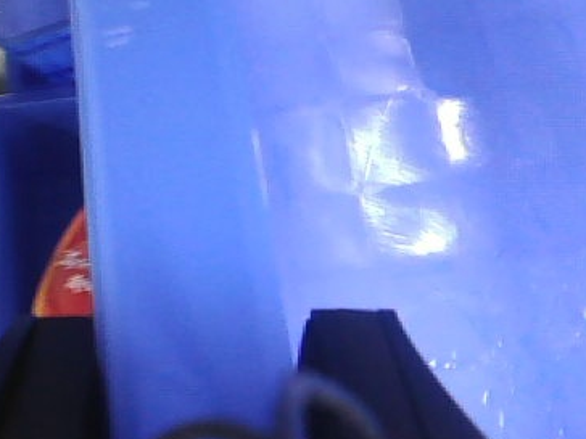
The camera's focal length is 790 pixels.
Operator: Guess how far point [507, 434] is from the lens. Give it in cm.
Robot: 27.9
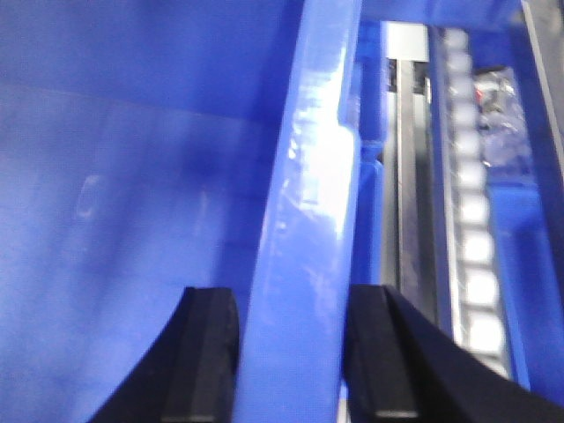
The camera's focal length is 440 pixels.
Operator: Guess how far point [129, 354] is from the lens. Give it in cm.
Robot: 24.8
